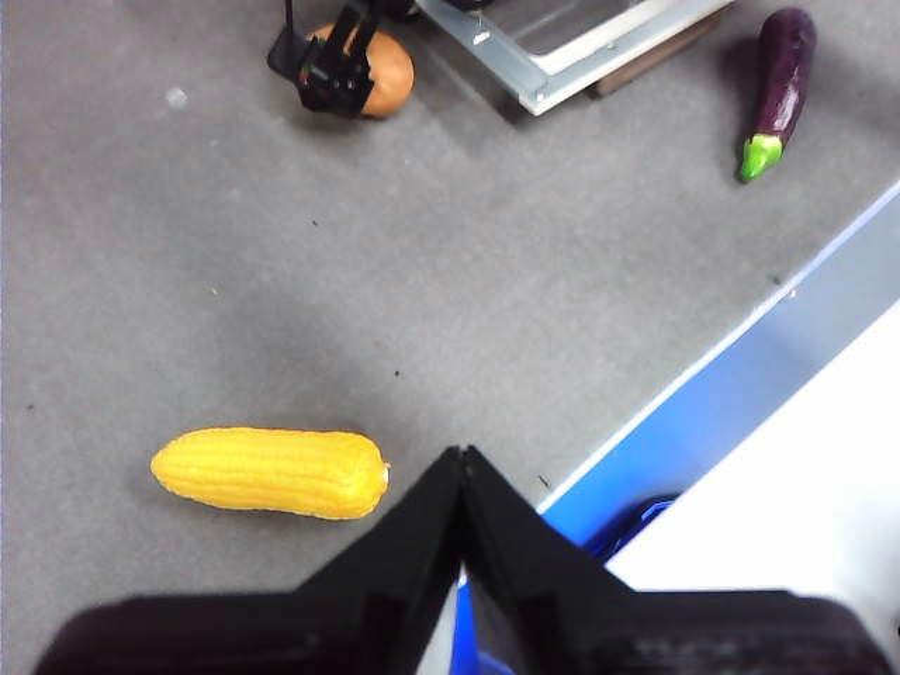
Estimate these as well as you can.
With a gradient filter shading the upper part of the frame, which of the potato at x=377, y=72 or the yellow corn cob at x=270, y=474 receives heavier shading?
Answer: the potato
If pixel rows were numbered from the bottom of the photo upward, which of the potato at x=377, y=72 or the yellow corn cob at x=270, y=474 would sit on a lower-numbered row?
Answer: the yellow corn cob
